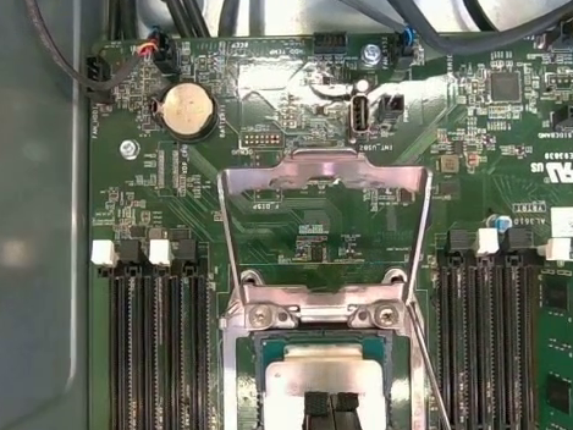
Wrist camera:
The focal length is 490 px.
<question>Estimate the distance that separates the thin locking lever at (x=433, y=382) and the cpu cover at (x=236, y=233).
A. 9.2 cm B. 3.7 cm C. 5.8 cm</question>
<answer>A</answer>
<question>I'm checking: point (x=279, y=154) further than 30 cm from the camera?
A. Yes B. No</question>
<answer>B</answer>
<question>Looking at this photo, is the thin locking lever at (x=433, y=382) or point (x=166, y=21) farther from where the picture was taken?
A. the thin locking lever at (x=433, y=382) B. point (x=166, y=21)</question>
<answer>B</answer>
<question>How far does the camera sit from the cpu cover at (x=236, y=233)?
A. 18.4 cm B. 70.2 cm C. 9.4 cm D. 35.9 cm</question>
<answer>A</answer>
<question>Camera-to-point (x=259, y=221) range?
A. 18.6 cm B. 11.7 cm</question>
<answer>A</answer>
